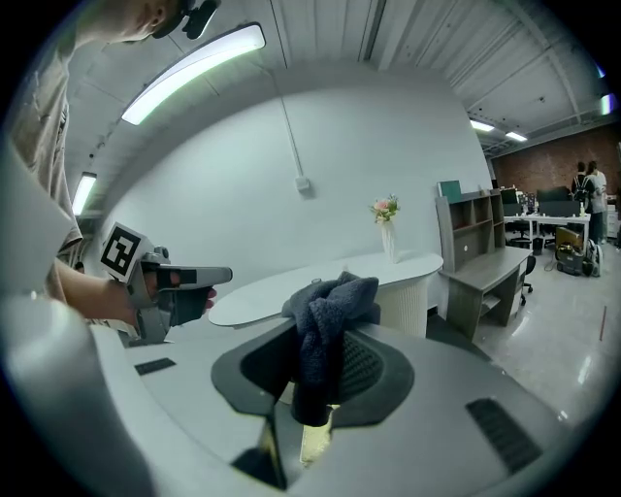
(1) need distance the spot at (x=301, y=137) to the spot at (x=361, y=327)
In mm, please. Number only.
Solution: 1239
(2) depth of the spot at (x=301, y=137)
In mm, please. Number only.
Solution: 949
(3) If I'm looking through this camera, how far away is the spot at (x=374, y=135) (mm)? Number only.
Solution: 923
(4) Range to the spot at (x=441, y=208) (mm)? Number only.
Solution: 907
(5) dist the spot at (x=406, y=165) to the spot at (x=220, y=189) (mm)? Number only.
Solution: 1473
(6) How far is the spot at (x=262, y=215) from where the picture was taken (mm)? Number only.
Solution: 1030
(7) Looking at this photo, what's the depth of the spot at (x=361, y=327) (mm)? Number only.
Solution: 86
